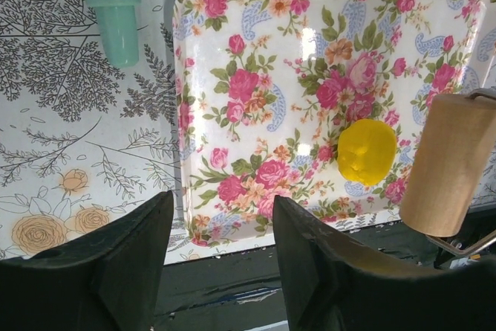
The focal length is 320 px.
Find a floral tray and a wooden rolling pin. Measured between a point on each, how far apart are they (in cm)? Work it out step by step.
Floral tray: at (308, 56), depth ≈ 25.4 cm
Wooden rolling pin: at (465, 120), depth ≈ 19.1 cm
Gap across the image ≈ 9.9 cm
Depth gap = 25.4 - 19.1 = 6.3 cm
Total distance = √(gap across the image² + depth gap²) = √(9.9² + 6.3²) = 11.7 cm
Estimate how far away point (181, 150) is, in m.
0.254
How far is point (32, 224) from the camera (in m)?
0.250
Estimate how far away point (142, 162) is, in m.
0.255
